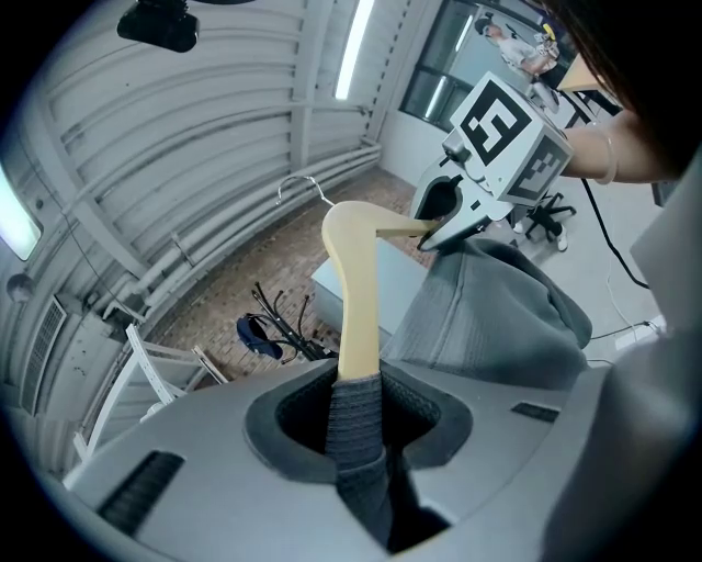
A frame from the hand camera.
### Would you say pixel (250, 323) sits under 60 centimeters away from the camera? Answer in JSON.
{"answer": false}

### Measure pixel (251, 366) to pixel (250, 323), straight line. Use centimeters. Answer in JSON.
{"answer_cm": 53}

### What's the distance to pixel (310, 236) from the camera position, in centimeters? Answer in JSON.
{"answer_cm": 176}

